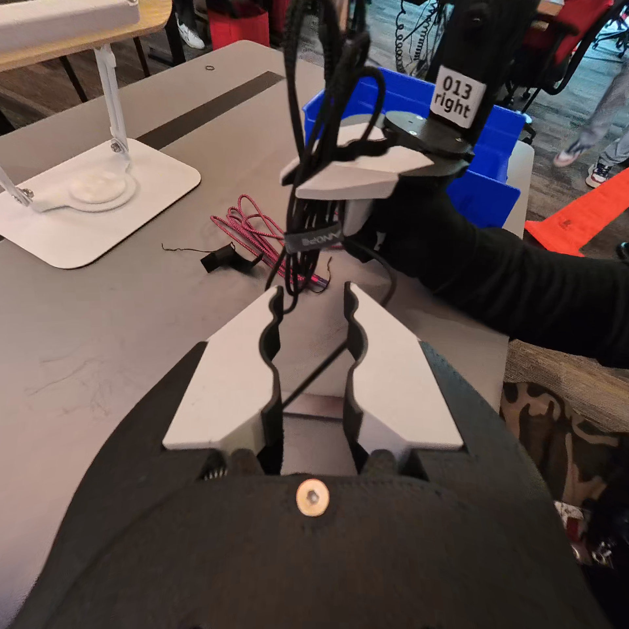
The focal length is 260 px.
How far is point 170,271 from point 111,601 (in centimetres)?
32.0

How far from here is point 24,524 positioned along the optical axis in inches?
7.46

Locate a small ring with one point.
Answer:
[209,67]

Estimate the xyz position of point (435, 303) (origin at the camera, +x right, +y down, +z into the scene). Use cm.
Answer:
(15.5, -1.4, 33.8)

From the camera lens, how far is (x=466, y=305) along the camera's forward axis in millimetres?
319

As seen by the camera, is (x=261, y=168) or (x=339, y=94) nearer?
(x=339, y=94)

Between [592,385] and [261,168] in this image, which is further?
[592,385]

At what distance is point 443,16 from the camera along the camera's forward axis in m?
2.516

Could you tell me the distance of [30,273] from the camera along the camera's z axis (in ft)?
0.941

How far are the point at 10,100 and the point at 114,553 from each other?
2682 millimetres

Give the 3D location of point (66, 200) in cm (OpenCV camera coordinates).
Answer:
(-31.3, -14.4, 33.2)

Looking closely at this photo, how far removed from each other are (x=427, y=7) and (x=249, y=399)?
510.1cm

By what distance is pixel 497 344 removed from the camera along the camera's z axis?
31.8 centimetres

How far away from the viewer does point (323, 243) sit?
0.545ft

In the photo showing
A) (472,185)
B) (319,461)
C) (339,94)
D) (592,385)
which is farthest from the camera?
(592,385)

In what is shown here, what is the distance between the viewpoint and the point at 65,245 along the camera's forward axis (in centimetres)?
30.5

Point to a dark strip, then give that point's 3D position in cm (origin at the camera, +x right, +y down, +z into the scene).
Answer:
(210,108), at (-19.5, -38.7, 49.6)

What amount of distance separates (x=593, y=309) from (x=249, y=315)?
1.252ft

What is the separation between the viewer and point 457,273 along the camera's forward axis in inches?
11.30
